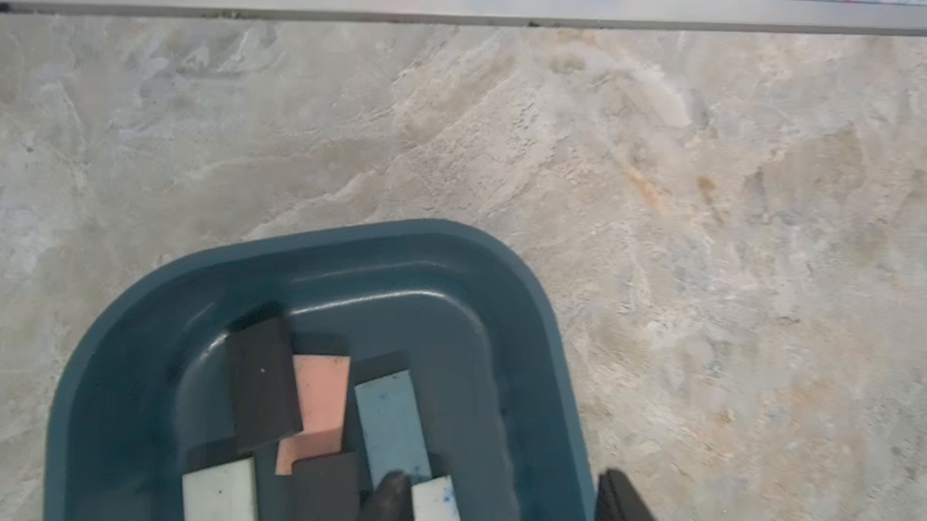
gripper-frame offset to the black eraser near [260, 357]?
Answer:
left: 0.102 m, then down: 0.063 m, then forward: 0.100 m
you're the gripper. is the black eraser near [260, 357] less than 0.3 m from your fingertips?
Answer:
yes
